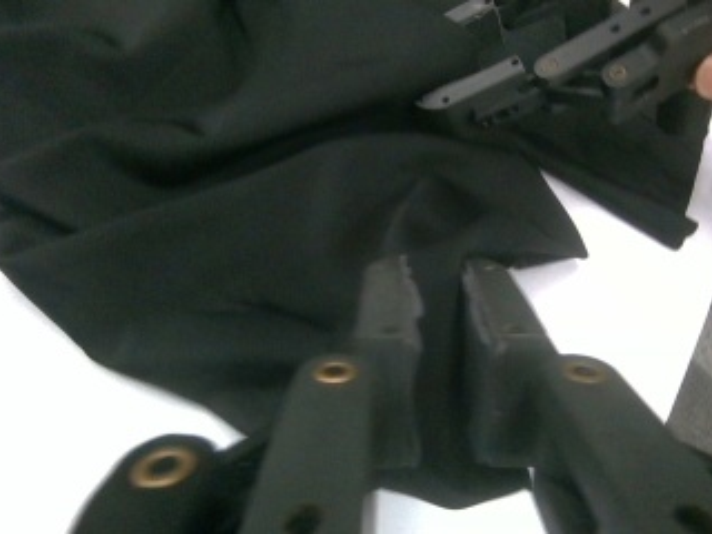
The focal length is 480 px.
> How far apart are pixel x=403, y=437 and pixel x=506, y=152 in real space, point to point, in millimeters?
Roughly 171 mm in a straight line.
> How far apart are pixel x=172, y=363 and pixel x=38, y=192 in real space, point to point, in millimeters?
Roughly 64 mm in a straight line.
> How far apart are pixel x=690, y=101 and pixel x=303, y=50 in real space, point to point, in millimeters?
Roughly 175 mm in a straight line.
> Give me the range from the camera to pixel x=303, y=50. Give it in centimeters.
It's 19.2 cm away.
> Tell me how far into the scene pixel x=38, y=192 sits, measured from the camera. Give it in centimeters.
It's about 13.9 cm away.
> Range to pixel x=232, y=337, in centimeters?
Maybe 13.3 cm.
